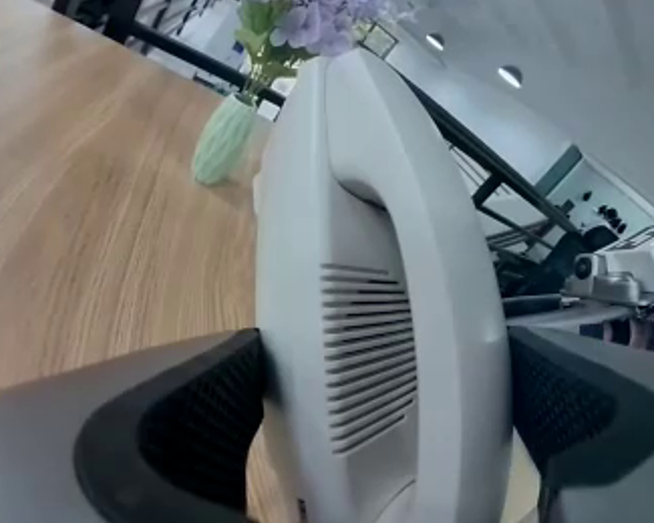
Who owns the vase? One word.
Unknown

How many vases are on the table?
There is one vase on the table.

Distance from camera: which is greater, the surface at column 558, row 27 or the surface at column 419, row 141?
The surface at column 558, row 27

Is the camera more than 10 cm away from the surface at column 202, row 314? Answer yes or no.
Yes

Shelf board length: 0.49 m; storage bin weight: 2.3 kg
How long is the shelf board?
It's 0.49 m long.

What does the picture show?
A white device with a looped handle and vent slots is between two dark gripper fingers, beside a wooden table holding a pale green vase of purple flowers.

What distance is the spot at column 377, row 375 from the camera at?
10.8 cm

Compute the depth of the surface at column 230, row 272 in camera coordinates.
34.1 cm

